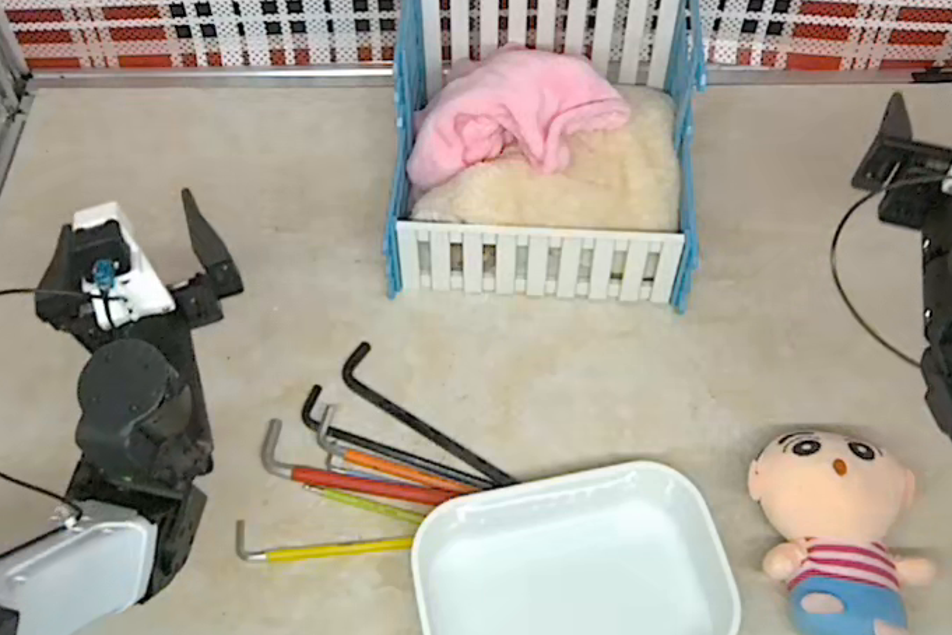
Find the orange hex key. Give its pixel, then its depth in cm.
(320, 434), 93.2 cm
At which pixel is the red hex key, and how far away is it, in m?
(273, 430), 0.942 m
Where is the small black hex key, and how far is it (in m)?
(313, 396), 0.967 m
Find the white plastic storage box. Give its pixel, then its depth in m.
(592, 579), 0.855 m
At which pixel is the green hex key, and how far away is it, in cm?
(334, 495), 91.0 cm
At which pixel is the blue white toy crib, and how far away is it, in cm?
(544, 106), 98.8 cm
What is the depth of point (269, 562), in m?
0.870
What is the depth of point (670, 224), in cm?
101.9
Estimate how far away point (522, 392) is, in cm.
96.9
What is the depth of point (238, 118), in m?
1.206
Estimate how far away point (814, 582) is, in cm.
80.3
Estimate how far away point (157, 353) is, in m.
0.647
